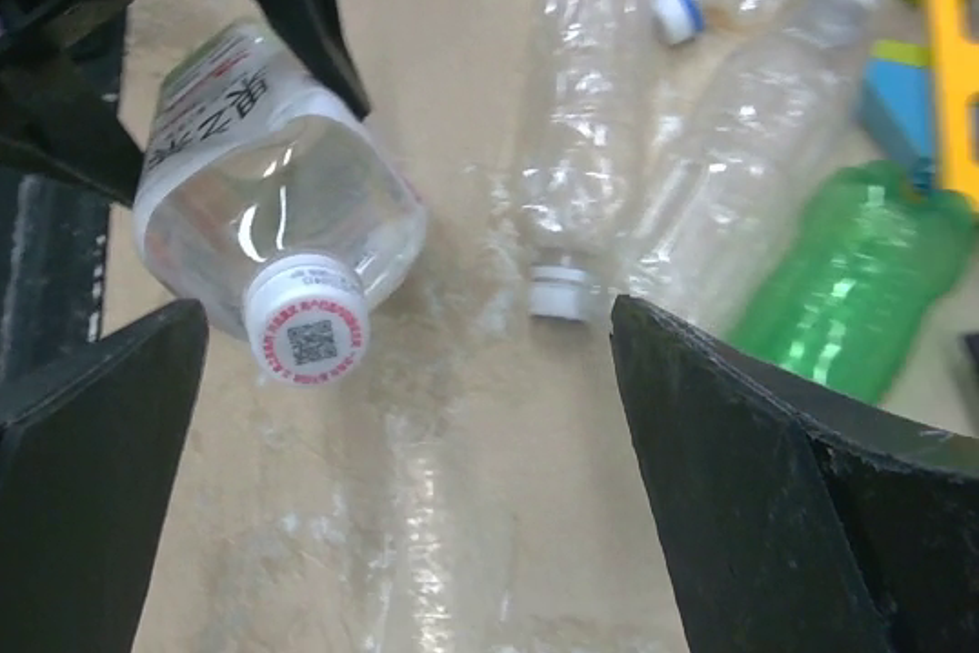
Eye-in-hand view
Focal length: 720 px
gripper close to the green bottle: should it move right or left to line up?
Right.
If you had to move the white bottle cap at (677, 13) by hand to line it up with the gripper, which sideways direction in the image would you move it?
Left.
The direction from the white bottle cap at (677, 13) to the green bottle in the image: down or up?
Down.
